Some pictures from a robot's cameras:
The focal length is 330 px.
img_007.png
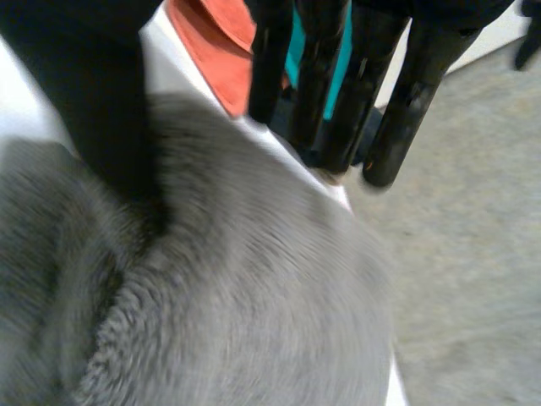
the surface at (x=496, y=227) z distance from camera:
61cm
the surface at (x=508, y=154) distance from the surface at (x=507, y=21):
32cm
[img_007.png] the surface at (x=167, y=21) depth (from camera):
33cm
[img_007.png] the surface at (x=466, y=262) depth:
61cm
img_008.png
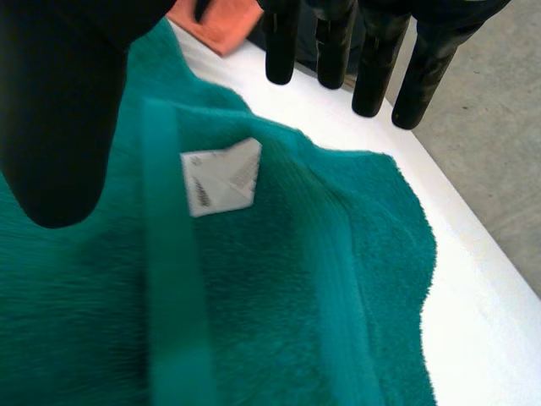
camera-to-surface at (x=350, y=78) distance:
53cm
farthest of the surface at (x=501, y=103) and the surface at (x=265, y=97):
The surface at (x=501, y=103)
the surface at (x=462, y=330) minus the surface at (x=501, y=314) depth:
-8cm
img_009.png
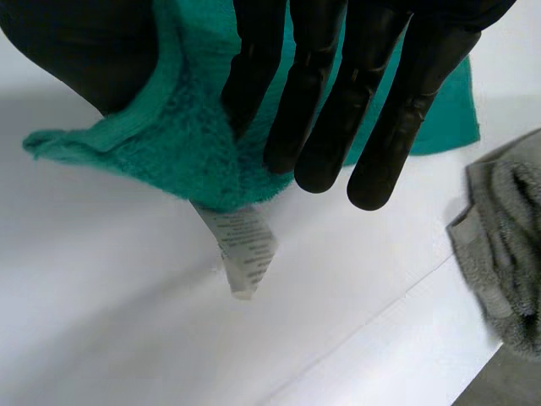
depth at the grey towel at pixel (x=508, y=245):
30cm
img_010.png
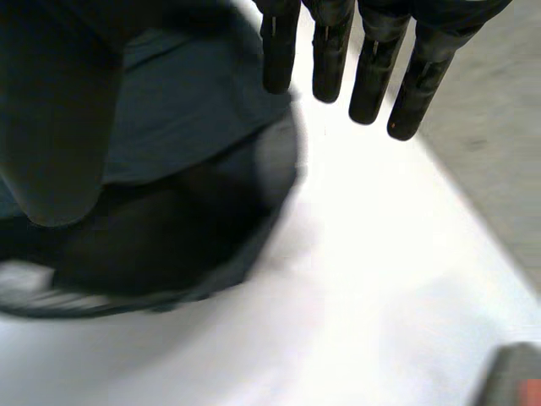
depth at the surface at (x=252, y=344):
25cm
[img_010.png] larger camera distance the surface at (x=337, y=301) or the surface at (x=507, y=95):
The surface at (x=507, y=95)
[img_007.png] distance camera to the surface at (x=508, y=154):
66cm
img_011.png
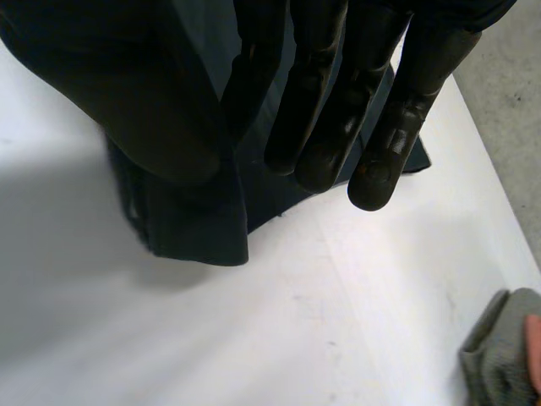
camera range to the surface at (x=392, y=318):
29cm
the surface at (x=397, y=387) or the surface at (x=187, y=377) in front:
The surface at (x=187, y=377)
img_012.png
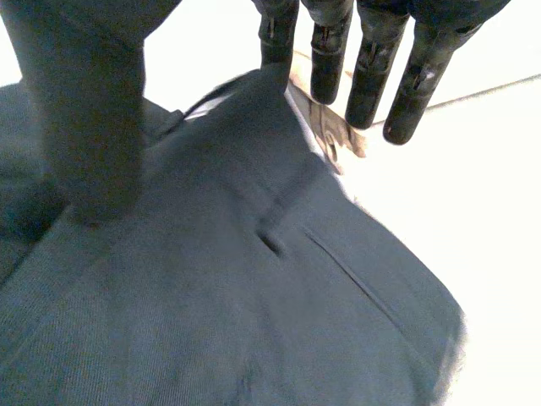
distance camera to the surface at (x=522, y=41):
71cm
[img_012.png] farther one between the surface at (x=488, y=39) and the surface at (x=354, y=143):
The surface at (x=488, y=39)
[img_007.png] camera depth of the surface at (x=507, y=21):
73cm
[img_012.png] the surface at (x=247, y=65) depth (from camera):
40cm
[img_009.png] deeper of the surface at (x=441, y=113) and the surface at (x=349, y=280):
The surface at (x=441, y=113)
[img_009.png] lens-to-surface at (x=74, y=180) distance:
18cm
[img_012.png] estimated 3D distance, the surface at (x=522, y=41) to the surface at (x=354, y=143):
47cm
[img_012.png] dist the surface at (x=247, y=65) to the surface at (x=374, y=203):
48cm
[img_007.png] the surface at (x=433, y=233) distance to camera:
67cm
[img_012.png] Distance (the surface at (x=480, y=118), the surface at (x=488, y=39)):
17cm
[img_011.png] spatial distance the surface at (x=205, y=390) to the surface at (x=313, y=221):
14cm
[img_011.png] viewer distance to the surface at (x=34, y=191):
15cm
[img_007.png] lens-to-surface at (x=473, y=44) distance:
77cm
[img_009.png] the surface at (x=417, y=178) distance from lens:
30cm
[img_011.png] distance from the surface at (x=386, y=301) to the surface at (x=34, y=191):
27cm
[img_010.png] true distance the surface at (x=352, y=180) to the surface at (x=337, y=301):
18cm
